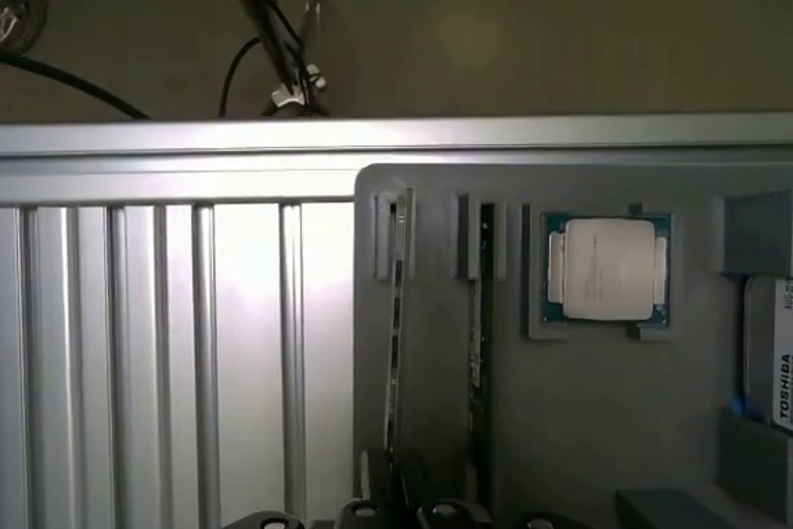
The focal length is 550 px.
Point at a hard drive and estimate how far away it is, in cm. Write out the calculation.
Location: (771, 369)
Edge pixels: (767, 276), (767, 424)
Size in pixels = 424 - 276 = 148 px
Actual size ≈ 6.0 cm
Depth = focal length × actual size / size in pixels = 550 × 6.0 / 148 = 22.3 cm
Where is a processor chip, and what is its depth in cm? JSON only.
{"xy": [606, 269], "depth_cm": 22.3}
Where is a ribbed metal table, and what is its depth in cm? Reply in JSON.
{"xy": [157, 369], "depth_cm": 25.0}
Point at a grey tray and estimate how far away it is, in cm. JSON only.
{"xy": [601, 411], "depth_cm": 23.7}
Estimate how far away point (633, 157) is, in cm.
24.6
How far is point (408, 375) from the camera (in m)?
0.24
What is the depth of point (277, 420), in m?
0.25
